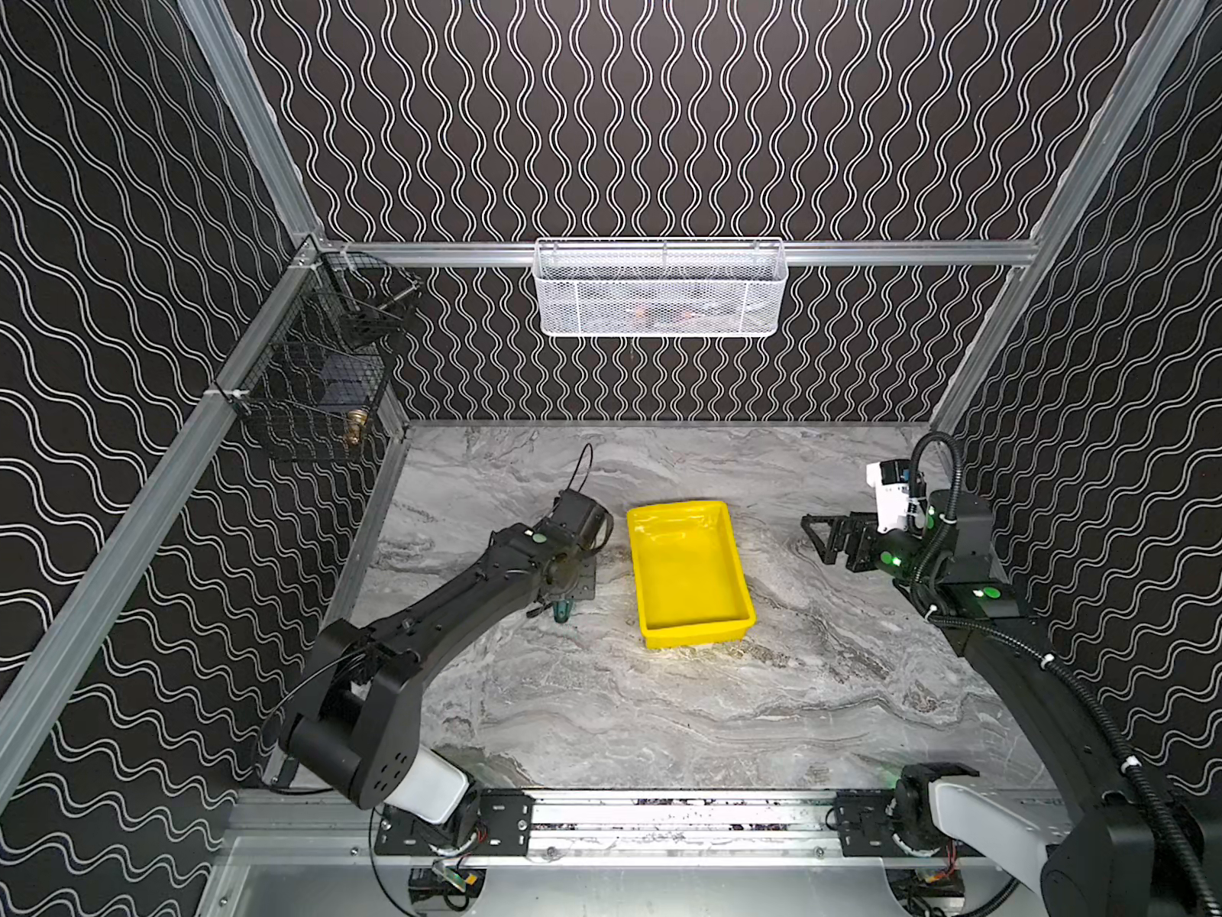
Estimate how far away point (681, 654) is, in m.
0.91
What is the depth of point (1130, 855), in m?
0.39
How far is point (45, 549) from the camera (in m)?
0.52
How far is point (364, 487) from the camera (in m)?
1.14
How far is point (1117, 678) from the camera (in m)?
0.78
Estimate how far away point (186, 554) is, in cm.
68.7
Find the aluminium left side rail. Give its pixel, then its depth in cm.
(182, 497), 63.7 cm
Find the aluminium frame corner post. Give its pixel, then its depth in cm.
(1127, 82), 76.2 cm
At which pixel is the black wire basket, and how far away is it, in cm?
(321, 372), 93.0 cm
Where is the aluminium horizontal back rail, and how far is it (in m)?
(329, 254), 0.926 m
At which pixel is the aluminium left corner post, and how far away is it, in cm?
(224, 52), 72.2 cm
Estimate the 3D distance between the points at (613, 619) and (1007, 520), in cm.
73.3
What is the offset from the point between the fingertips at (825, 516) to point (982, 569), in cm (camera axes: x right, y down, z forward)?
10.7, 4.6, -19.6
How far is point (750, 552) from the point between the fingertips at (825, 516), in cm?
24.0
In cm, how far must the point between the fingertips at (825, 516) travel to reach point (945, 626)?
25.3
